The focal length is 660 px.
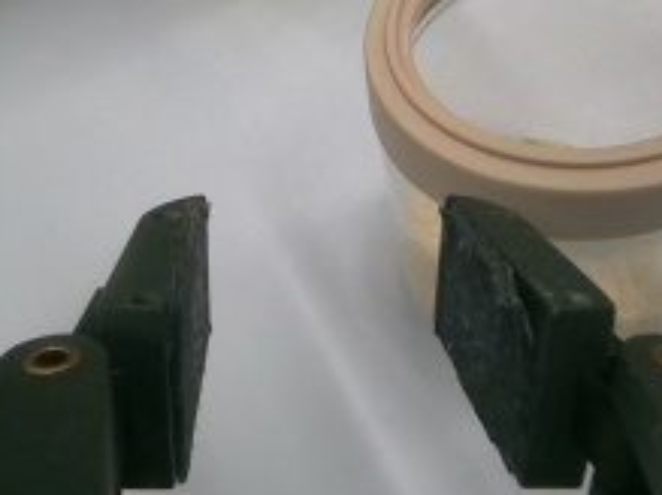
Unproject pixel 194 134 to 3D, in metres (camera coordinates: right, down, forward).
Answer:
(-0.055, -0.045, 0.257)

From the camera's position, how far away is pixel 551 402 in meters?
0.076

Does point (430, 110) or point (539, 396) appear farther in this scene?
point (430, 110)

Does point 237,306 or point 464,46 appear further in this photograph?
point 464,46

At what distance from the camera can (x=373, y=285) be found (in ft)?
0.693

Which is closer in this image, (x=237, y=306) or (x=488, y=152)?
(x=488, y=152)

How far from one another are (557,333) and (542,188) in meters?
0.044

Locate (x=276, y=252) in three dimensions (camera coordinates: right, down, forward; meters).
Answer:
(-0.019, 0.001, 0.224)

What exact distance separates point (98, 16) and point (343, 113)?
0.145 metres

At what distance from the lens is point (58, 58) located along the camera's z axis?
296 millimetres

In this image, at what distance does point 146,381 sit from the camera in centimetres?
7.4

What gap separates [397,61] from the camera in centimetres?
13.0

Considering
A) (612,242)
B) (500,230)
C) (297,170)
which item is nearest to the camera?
(500,230)

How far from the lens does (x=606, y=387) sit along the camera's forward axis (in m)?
0.072

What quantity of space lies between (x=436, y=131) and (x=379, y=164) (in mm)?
113

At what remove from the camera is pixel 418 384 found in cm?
19.3

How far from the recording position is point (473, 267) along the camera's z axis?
91 millimetres

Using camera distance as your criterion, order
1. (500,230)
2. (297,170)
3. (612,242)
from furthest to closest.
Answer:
(297,170) > (612,242) > (500,230)

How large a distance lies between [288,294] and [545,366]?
146mm

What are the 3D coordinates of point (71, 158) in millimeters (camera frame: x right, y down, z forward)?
(-108, -37, 264)

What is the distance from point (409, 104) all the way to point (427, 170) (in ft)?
0.043

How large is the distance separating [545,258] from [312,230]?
0.146m

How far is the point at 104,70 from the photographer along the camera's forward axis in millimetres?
286
